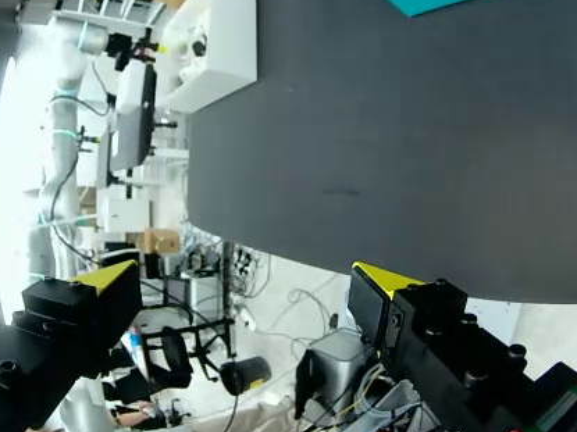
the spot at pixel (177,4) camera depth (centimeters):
297.6
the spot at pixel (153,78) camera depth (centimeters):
159.6
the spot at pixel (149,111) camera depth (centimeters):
159.4
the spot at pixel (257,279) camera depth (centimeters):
196.1
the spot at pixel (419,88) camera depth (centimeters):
37.3
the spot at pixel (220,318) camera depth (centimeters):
216.3
